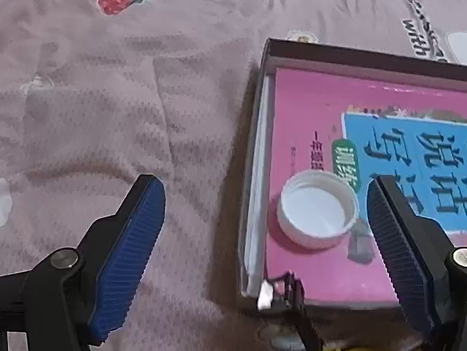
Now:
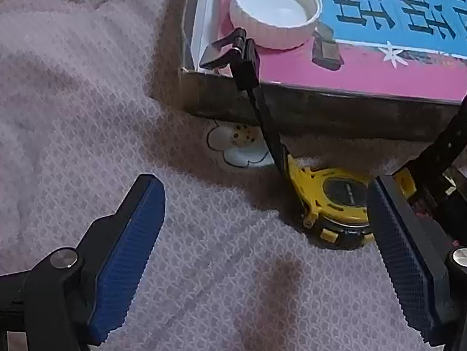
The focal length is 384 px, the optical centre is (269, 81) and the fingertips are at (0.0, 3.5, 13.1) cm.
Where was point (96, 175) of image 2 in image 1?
out of view
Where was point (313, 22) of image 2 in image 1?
[350, 225]
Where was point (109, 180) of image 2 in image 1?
out of view
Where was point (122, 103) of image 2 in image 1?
[189, 309]
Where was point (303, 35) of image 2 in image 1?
[341, 237]
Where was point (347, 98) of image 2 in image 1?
[373, 308]
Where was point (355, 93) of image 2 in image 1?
[380, 304]
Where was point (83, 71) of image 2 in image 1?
[152, 277]
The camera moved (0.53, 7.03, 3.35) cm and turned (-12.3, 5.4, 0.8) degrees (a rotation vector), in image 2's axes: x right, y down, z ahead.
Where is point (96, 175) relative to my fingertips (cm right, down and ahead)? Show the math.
Same point in image 1: out of view, so can't triangulate
Depth by eye ≈ 14.1 cm
Right of the camera ≈ -7.0 cm
Down from the camera ≈ 3.8 cm
Offset = (right, down, depth) − fingertips = (-7.0, 3.8, 14.1) − (0.0, 3.5, 13.1) = (-7.0, 0.3, 1.0) cm
Between the fingers? no
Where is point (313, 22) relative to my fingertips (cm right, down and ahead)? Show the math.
Same point in image 1: (350, 225)
Lens distortion: too large to triangulate
Depth by eye ≈ 20.1 cm
Right of the camera = (x − centre x) × depth / focal length = (313 − 269) × 20.1 / 384 = 2.3 cm
Down from the camera = (y − centre y) × depth / focal length = (22 − 81) × 20.1 / 384 = -3.1 cm
Offset = (right, down, depth) − fingertips = (2.3, -3.1, 20.1) − (0.0, 3.5, 13.1) = (2.3, -6.6, 7.0) cm
Between the fingers? no
